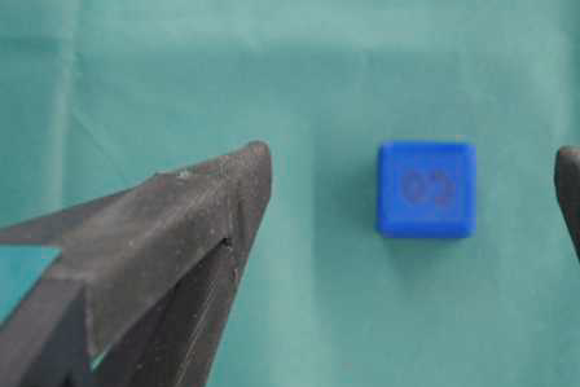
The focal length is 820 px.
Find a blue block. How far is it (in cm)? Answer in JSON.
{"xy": [426, 190], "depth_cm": 32.3}
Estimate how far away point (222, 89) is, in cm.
37.7
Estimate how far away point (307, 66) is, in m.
0.379
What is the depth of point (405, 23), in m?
0.383
